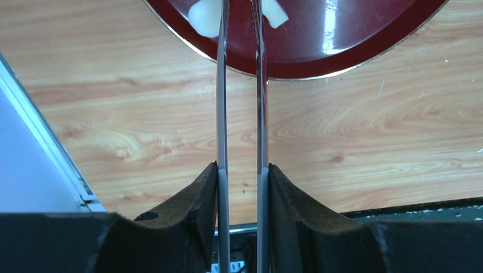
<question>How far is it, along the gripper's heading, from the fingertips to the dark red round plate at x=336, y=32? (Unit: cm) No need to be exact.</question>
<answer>15 cm</answer>
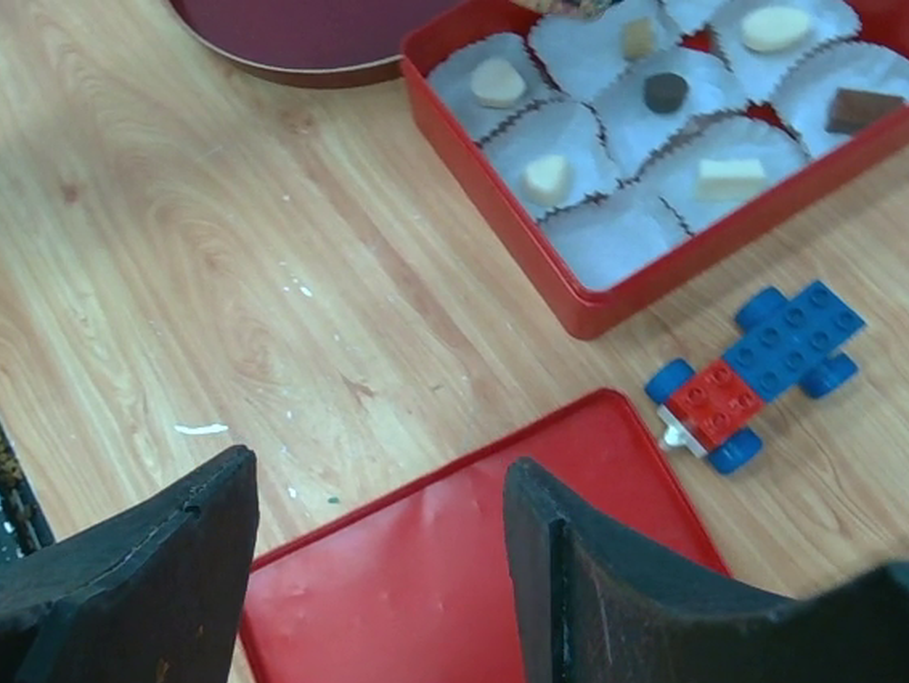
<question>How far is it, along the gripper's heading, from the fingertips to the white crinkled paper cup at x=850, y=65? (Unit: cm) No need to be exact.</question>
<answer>31 cm</answer>
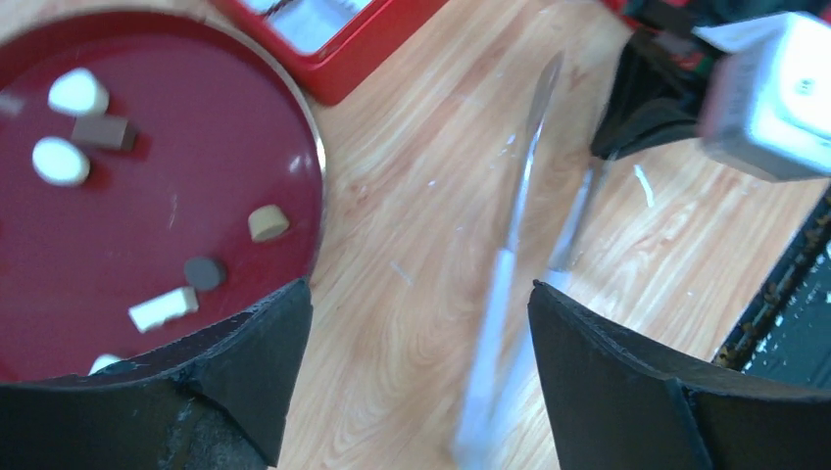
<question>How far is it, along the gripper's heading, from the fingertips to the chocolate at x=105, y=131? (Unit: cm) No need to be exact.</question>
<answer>17 cm</answer>
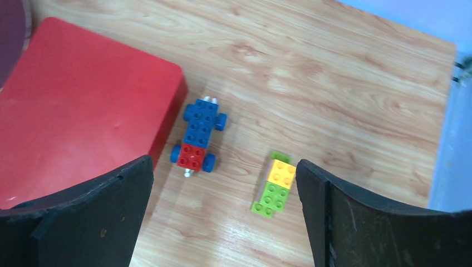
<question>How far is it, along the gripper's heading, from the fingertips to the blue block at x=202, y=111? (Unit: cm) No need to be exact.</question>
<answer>15 cm</answer>
